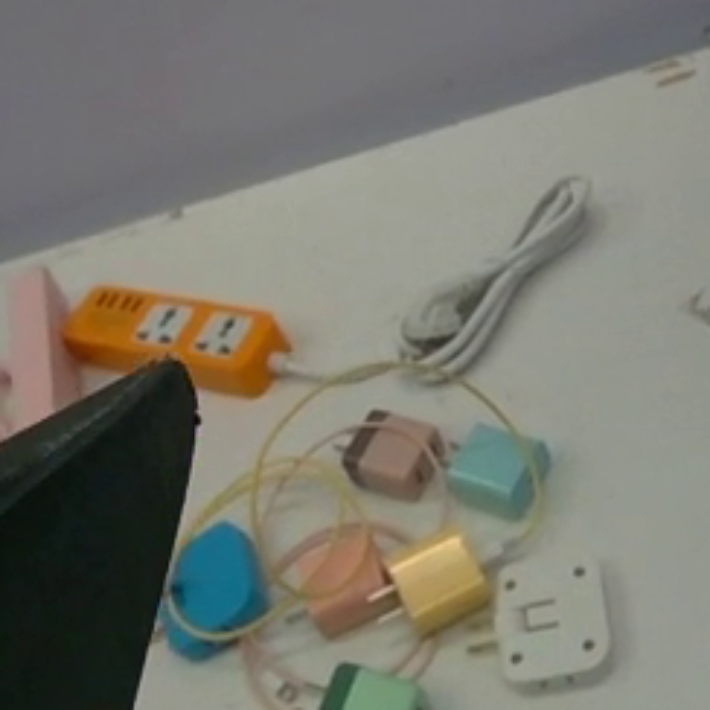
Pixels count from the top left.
Q1. If the white adapter were picked up and set down at the orange socket strip, which way would it have moved across the image: left or right?
A) right
B) left
A1. B

Q2. Is the width of the white adapter small enough for fingers that open to 9 cm?
A) Yes
B) No
A2. A

Q3. For reaching the orange socket strip, does the white adapter go up or down in the picture?
A) down
B) up
A3. B

